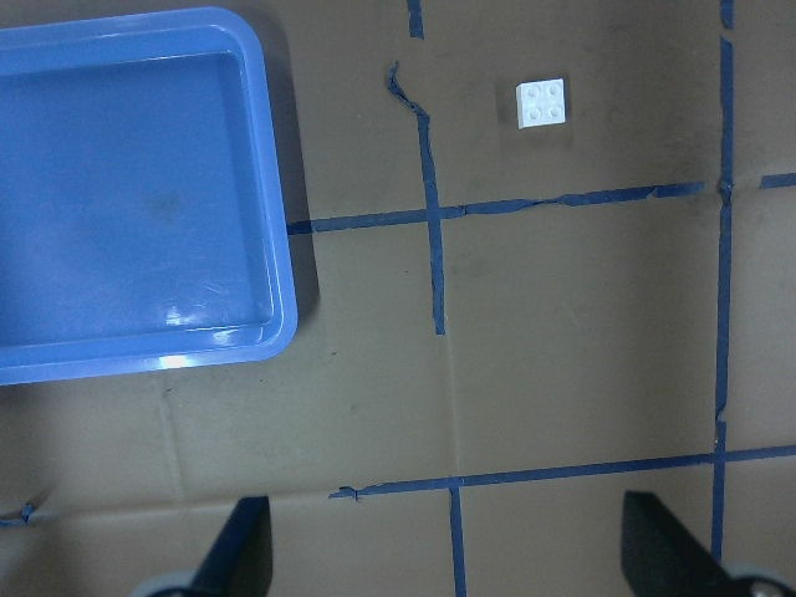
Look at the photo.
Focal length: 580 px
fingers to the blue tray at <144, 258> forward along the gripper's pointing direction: 32.4 centimeters
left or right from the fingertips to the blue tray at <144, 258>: Left
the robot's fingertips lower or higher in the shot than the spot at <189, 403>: Lower
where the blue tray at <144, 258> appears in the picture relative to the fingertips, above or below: Above
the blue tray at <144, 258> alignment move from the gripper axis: Left by 22.5 centimeters; up by 6.2 centimeters
